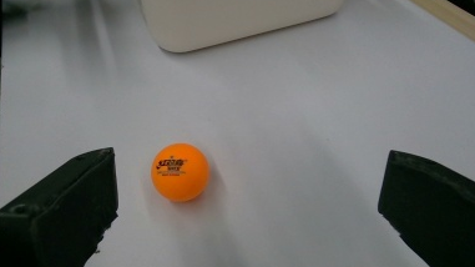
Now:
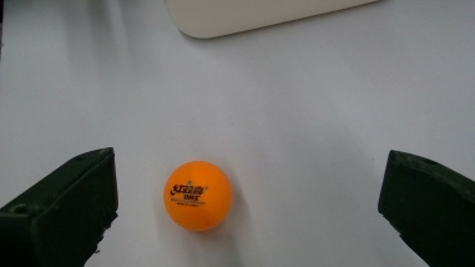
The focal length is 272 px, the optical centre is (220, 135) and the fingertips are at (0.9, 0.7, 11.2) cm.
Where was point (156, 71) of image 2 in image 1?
[141, 81]
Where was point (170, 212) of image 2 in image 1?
[156, 185]
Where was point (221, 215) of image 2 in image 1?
[200, 185]
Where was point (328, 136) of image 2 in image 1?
[293, 128]
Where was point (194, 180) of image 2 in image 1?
[176, 155]
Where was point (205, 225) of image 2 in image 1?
[186, 193]
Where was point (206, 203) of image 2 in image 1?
[186, 173]
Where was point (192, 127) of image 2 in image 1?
[174, 124]
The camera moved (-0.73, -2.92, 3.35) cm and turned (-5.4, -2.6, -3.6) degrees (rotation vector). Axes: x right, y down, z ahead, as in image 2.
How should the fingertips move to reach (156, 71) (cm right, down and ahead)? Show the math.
In image 1: (141, 81)
Lens distortion: small
Corrected for the turn = (141, 81) rotated by (5.4, 2.6, 3.6) degrees = (157, 50)
Disparity in y = 50 − 71 = -21 px
Pixels from centre = 50 − 135 = -85 px
Depth = (focal length × move down − pixels from centre × move ahead) / disparity = (272 × (-2.92) − (-85) × 3.35) / (-21) = (-794.24 − (-284.75)) / (-21) = -509.49 / (-21) = 24.3 cm
Right of the camera = (x − centre x) × depth / focal length = (156 − 220) × 24.3 / 272 = -5.7 cm
Down from the camera = (y − centre y) × depth / focal length = (71 − 135) × 24.3 / 272 = -5.7 cm
From the fingertips = (right, down, depth) − fingertips = (-5.7, -5.7, 24.3) − (0.9, 0.7, 11.2) = (-6.6, -6.4, 13.1) cm
If I closed now, would that point be between the fingertips? no
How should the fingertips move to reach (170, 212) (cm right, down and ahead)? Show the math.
In image 1: (156, 185)
Lens distortion: small
Corrected for the turn = (156, 185) rotated by (5.4, 2.6, 3.6) degrees = (167, 155)
Disparity in y = 155 − 212 = -57 px
Pixels from centre = 155 − 135 = 20 px
Depth = (focal length × move down − pixels from centre × move ahead) / disparity = (272 × (-2.92) − 20 × 3.35) / (-57) = (-794.24 − 67) / (-57) = -861.24 / (-57) = 15.1 cm
Right of the camera = (x − centre x) × depth / focal length = (170 − 220) × 15.1 / 272 = -2.8 cm
Down from the camera = (y − centre y) × depth / focal length = (212 − 135) × 15.1 / 272 = 4.3 cm
From the fingertips = (right, down, depth) − fingertips = (-2.8, 4.3, 15.1) − (0.9, 0.7, 11.2) = (-3.7, 3.6, 3.9) cm
If I closed now, would that point be between the fingertips? no
